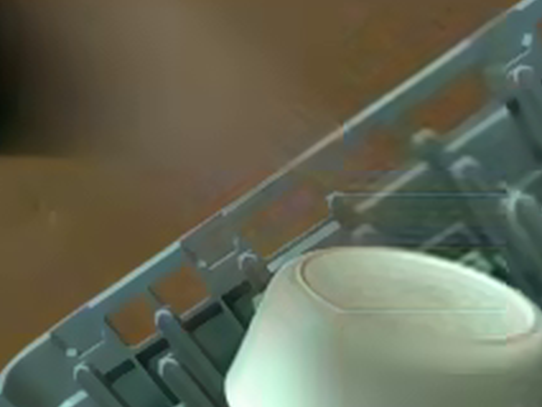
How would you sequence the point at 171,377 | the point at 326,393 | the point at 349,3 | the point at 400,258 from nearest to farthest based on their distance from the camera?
1. the point at 326,393
2. the point at 400,258
3. the point at 171,377
4. the point at 349,3

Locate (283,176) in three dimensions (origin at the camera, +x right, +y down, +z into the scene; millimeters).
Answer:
(6, -14, 466)

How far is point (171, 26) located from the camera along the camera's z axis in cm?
57.9

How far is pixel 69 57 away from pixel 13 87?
0.150 feet

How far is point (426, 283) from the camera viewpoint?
0.979 feet

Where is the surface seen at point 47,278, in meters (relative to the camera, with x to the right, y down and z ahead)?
(-0.174, 0.058, 0.625)

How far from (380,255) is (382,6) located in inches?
12.33

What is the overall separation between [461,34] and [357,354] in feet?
1.30

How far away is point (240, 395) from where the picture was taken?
0.28m

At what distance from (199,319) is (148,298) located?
3.2 centimetres

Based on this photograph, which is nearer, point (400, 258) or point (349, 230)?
point (400, 258)

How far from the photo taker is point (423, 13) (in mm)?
596

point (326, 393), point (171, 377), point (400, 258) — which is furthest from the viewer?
point (171, 377)

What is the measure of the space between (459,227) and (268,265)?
10.9cm

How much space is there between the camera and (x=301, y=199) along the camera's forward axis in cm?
47.5

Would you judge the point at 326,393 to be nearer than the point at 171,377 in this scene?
Yes

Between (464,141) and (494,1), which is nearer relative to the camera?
(464,141)

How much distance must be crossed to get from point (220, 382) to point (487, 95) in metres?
0.21

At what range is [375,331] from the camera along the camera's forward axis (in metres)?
0.26

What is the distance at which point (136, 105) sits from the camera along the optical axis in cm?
59.2

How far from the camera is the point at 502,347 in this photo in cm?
25.9

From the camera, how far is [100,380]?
476 millimetres

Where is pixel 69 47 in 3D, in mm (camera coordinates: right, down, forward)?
(-140, -108, 575)
